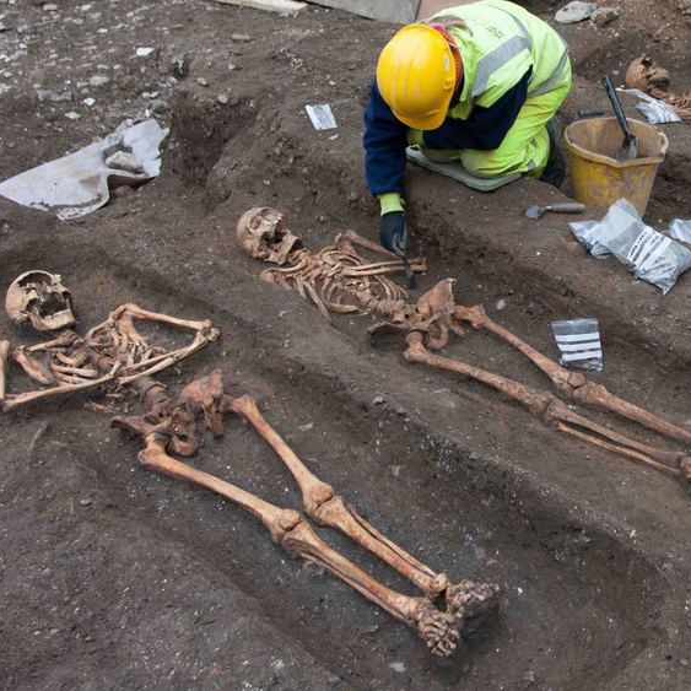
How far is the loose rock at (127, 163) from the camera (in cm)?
687.5
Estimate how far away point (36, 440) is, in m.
3.713
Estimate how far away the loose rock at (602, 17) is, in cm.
801.6
